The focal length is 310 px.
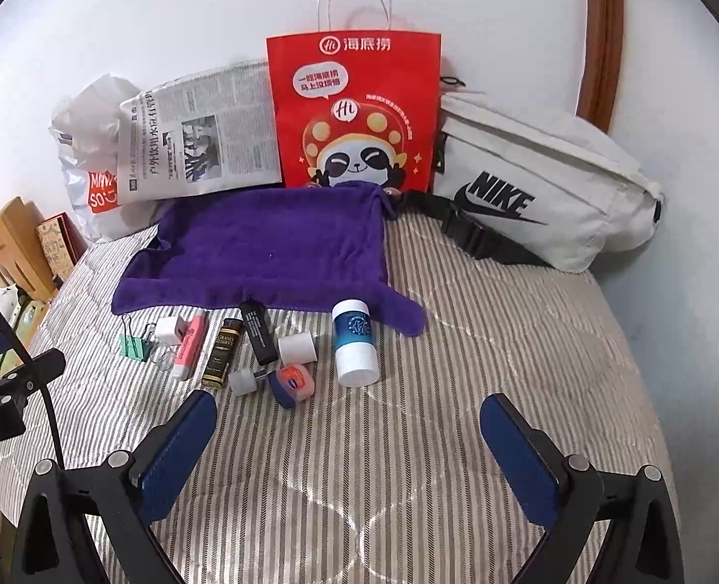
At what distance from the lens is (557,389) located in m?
0.253

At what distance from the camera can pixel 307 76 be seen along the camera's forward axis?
1.116ft

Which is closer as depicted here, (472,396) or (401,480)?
(401,480)

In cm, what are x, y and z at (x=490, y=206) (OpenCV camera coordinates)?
(18.3, -12.0, 39.5)

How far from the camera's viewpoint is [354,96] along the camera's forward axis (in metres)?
0.362

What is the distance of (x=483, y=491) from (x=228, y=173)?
1.692ft

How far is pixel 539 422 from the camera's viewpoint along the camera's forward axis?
0.231 meters

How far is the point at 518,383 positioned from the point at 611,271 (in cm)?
37.4

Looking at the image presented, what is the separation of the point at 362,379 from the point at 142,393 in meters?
0.230

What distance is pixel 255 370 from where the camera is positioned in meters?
0.281

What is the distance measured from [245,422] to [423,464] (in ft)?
0.510

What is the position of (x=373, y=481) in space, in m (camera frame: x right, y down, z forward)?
(0.012, 0.146, 0.207)

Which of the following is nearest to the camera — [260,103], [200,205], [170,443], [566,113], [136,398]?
[170,443]

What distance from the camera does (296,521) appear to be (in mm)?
183

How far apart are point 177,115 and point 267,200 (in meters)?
0.212

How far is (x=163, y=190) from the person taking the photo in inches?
15.27

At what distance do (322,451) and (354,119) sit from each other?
15.79 inches

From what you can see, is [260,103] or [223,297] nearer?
[223,297]

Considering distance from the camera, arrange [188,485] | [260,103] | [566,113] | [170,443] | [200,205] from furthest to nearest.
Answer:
1. [200,205]
2. [260,103]
3. [566,113]
4. [188,485]
5. [170,443]

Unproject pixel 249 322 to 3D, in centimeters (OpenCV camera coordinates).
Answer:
(-11.3, 3.1, 30.6)

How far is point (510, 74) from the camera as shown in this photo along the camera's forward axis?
38.9cm

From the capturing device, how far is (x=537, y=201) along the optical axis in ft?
1.103

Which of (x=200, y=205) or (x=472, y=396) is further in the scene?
(x=200, y=205)
